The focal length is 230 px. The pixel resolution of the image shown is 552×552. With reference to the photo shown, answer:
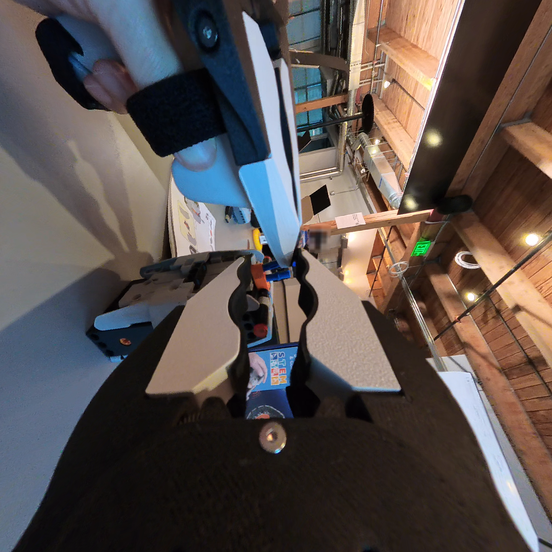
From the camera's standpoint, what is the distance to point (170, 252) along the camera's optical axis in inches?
9.83

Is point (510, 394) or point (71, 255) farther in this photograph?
point (510, 394)

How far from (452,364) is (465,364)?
199 mm

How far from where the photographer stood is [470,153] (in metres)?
2.789

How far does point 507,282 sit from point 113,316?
12.829 feet

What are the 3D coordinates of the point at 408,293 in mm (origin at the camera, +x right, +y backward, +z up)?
(2616, -4557, -337)

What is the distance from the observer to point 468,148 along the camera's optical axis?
2.742 m

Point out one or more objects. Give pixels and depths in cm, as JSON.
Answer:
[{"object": "table", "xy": [59, 209], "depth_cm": 13.9}, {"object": "open booklet", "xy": [191, 227], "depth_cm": 29.9}]

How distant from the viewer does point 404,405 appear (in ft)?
0.196

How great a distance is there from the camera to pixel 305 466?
0.151 ft

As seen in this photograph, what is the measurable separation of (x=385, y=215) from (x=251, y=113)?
13.337 ft

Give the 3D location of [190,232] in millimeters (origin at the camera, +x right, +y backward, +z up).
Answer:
(-107, -291, 55)

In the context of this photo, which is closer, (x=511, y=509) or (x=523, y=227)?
(x=511, y=509)

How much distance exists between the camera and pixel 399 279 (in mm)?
4975

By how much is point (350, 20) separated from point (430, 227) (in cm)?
458.6

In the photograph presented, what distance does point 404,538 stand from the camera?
0.038 m

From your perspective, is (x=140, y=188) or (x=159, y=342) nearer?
(x=159, y=342)

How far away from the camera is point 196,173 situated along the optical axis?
0.362 ft
